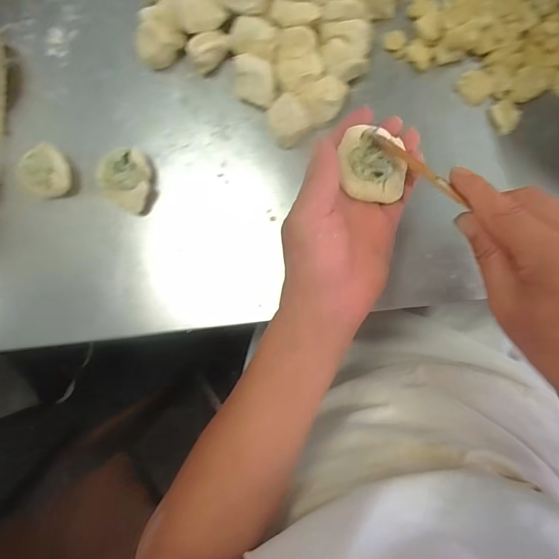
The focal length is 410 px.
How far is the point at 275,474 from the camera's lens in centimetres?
31.2

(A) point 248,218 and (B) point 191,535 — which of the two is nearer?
(B) point 191,535

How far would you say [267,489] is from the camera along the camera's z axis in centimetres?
31.4

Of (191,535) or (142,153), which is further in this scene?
(142,153)

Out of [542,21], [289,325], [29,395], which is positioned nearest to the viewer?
[289,325]

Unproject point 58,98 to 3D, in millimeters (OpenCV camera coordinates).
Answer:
(-232, -191, 435)

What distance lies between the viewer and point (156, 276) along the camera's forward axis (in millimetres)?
429

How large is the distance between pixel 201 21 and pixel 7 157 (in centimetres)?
25.4

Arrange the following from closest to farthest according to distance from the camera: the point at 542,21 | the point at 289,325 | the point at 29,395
the point at 289,325, the point at 542,21, the point at 29,395

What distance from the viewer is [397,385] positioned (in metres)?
0.44

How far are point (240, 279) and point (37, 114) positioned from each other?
0.914 ft

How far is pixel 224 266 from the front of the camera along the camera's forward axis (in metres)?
0.43

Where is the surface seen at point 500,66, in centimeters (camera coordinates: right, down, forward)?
(20.5, -19.8, 38.3)

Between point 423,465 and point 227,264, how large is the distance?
10.50 inches

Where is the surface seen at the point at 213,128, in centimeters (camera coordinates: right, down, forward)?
(-6.8, -15.5, 42.3)

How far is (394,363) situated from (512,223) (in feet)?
0.78

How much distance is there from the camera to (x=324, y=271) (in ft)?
0.88

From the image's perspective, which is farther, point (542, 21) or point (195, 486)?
point (542, 21)

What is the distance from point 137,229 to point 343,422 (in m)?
0.29

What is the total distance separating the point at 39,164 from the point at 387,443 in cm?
43.4

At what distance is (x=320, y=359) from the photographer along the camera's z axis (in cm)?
28.8

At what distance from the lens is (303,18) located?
1.252 feet

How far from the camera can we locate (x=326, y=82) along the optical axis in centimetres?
38.0
